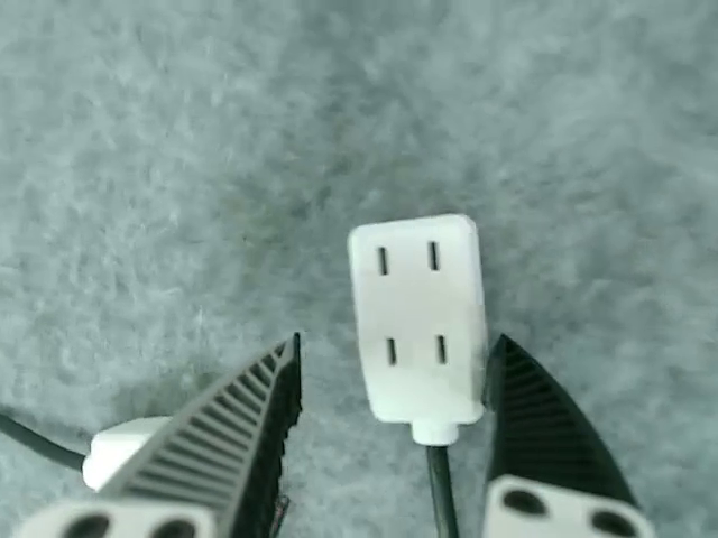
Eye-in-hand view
the white plug at column 417, row 286 broader than 79 millimetres
Return JSON. Answer: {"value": false}
What's the camera's distance to the white plug at column 417, row 286? (in millimetres) Return JSON. Answer: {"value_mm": 127}
The white plug at column 417, row 286, length end to end? (in millimetres) Return JSON. Answer: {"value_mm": 57}
